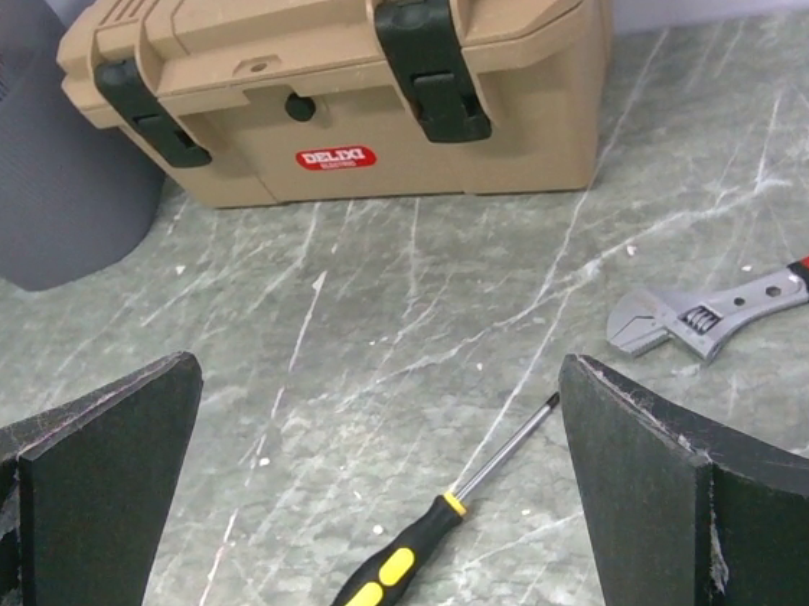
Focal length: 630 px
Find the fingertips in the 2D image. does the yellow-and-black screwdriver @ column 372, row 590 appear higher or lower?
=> lower
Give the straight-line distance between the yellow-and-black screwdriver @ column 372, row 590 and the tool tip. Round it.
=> 0.26 metres
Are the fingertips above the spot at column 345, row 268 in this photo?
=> no
